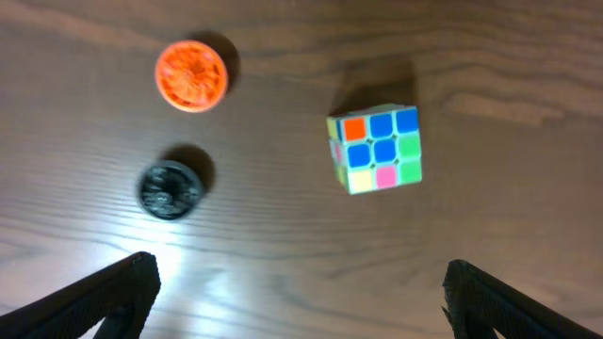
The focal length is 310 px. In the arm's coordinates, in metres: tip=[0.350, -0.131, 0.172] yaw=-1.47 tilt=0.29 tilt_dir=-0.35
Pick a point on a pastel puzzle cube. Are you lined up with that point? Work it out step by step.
Pastel puzzle cube: at (373, 133)
Spot straight below the gripper: (273, 173)
Gap right in the image ≈ 0.068 m
Gap up in the image ≈ 0.039 m
Image right, in the arm's axes = (cos(yaw), sin(yaw)) = (cos(-1.47), sin(-1.47)) = (0.101, -0.995)
Image up, in the arm's axes = (-sin(yaw), cos(yaw)) = (0.995, 0.101)
Move = gap right * image right + gap up * image up = 0.068 * (0.101, -0.995) + 0.039 * (0.995, 0.101) = (0.046, -0.064) m
New position = tip + move = (0.350, -0.131) + (0.046, -0.064) = (0.396, -0.195) m
Distance to move = sqrt(0.046^2 + (-0.064)^2) = 0.079 m
Lined up (within 0.02 m)? 0.079 >= 0.02, so no
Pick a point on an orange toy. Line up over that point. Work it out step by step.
Orange toy: at (191, 75)
Spot straight below the gripper: (273, 173)
Gap right in the image ≈ -0.061 m
Gap up in the image ≈ 0.080 m
Image right, in the arm's axes = (cos(yaw), sin(yaw)) = (cos(-1.47), sin(-1.47)) = (0.101, -0.995)
Image up, in the arm's axes = (-sin(yaw), cos(yaw)) = (0.995, 0.101)
Move = gap right * image right + gap up * image up = -0.061 * (0.101, -0.995) + 0.080 * (0.995, 0.101) = (0.073, 0.069) m
New position = tip + move = (0.350, -0.131) + (0.073, 0.069) = (0.423, -0.062) m
Distance to move = sqrt(0.073^2 + 0.069^2) = 0.100 m
Lined up already (within 0.02 m)? 0.100 >= 0.02, so no
